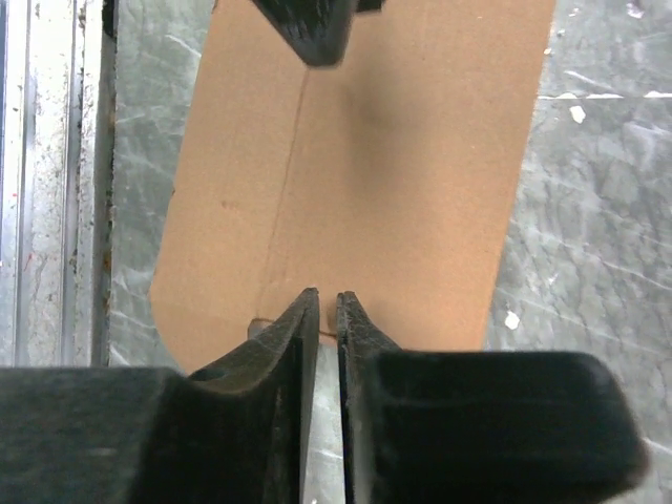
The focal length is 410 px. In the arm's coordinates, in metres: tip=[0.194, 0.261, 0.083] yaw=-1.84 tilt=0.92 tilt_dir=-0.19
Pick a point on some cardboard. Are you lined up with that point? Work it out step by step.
Cardboard: at (362, 177)
Going straight down, the gripper lands at: (340, 292)
Error right in the image ~ 0.009 m
Error up in the image ~ 0.046 m
Image right, in the arm's axes = (cos(yaw), sin(yaw)) = (cos(-1.84), sin(-1.84)) = (-0.266, -0.964)
Image up, in the arm's axes = (-sin(yaw), cos(yaw)) = (0.964, -0.266)
Move = error right * image right + error up * image up = 0.009 * (-0.266, -0.964) + 0.046 * (0.964, -0.266) = (0.042, -0.021) m
Target = tip + move = (0.194, 0.261) + (0.042, -0.021) = (0.236, 0.240) m
Distance to move = sqrt(0.042**2 + (-0.021)**2) = 0.047 m
Lined up (within 0.02 m)? 0.047 >= 0.02, so no
